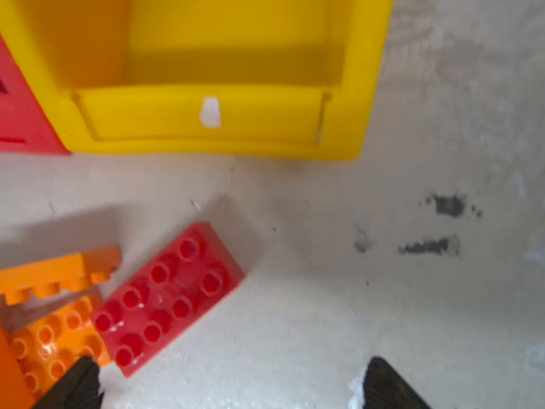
Question: When the red lego @ (169, 295) is dragged toward the photo's centre, which side of it leads, left or right? Answer in JSON.
Answer: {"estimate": "right"}

Question: If the camera pans right, will the red lego @ (169, 295) drift toward the middle of the frame? Answer in JSON.
Answer: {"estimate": "no"}

Question: If a grasp were aimed at the exact centre of this view, on which side of the yellow bin @ (186, 36) would the gripper close, right or left? Answer in JSON.
Answer: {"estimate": "right"}

